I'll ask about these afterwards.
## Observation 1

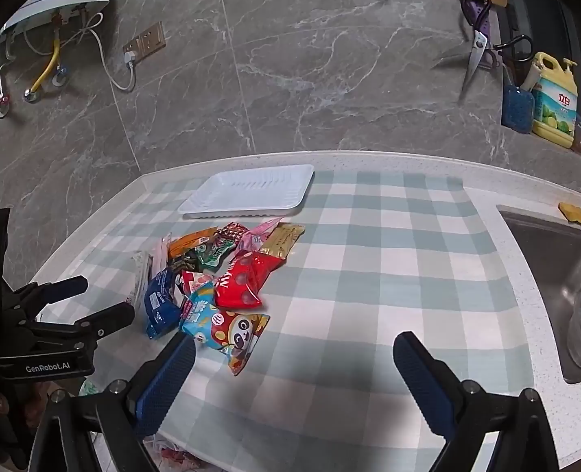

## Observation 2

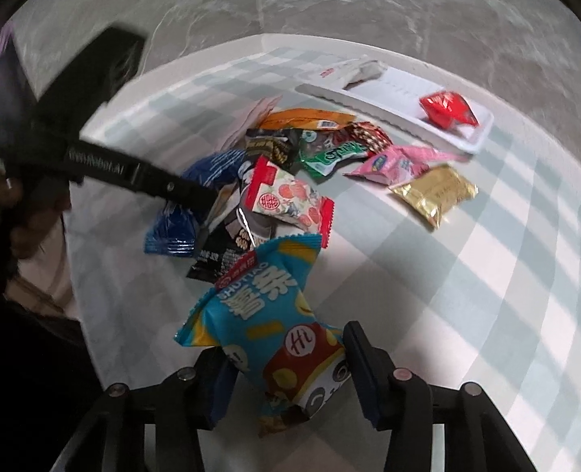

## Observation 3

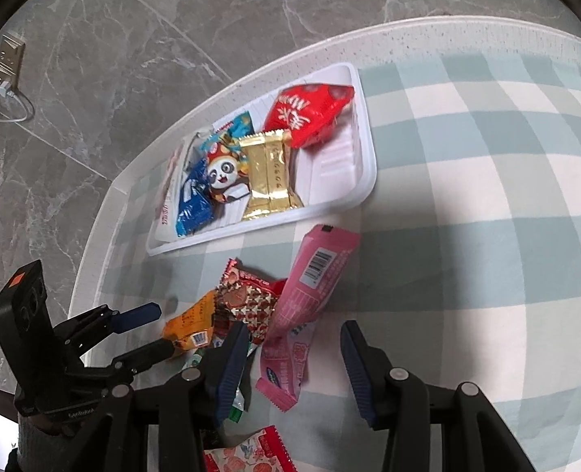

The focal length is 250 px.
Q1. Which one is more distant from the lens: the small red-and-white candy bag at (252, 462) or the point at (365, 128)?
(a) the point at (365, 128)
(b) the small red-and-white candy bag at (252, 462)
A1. a

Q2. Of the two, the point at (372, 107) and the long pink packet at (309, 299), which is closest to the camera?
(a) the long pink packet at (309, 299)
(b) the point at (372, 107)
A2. a

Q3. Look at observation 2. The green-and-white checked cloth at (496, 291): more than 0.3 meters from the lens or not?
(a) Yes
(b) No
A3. b

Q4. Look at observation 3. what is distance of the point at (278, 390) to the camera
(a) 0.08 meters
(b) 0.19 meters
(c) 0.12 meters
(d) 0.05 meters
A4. c

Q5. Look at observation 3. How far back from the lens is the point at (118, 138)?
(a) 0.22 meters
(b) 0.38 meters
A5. b

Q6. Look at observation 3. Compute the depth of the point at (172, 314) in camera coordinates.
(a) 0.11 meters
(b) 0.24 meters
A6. b

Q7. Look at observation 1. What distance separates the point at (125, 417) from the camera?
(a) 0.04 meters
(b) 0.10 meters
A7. a

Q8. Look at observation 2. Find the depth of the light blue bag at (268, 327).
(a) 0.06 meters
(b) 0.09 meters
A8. b

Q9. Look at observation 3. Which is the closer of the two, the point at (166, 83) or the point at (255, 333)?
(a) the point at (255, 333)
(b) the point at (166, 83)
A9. a

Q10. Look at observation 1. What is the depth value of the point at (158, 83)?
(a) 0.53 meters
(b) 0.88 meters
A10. a

